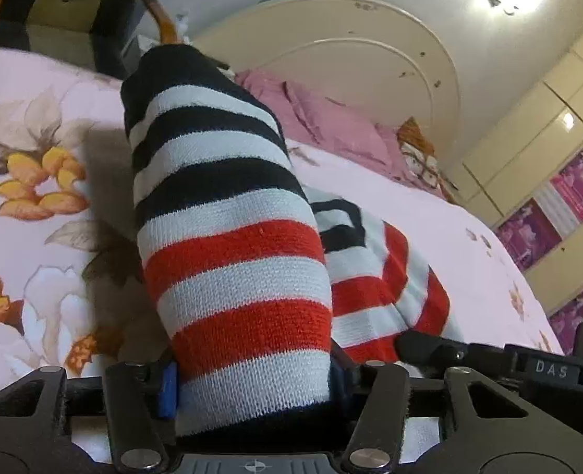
> Pixel (388,46) or pixel (487,219), which one's closer? Tell me briefly.
Of pixel (388,46) and pixel (487,219), the one nearer the lens is pixel (388,46).
> At what distance from the camera does pixel (175,281) appear? Tell me briefly.
From the lens, pixel (175,281) is about 0.12 m away.
> the depth at pixel (463,122)? Tell me briefly.
The depth of pixel (463,122) is 2.53 m.
